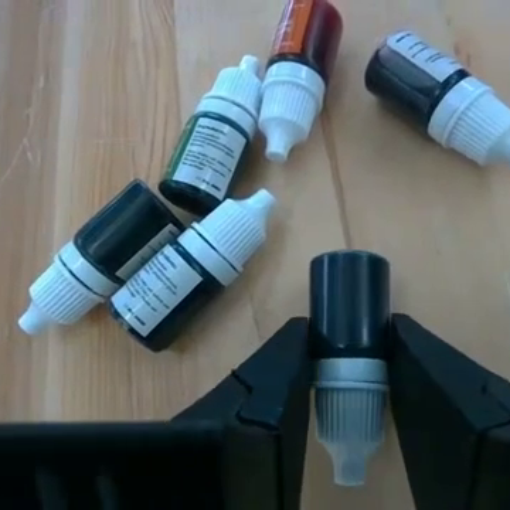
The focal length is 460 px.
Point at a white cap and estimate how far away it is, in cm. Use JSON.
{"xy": [293, 82], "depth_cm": 12.4}
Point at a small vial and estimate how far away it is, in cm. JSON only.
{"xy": [415, 77], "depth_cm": 11.5}
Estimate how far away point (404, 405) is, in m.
0.089
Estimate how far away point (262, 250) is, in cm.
12.6
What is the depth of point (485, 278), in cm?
11.3
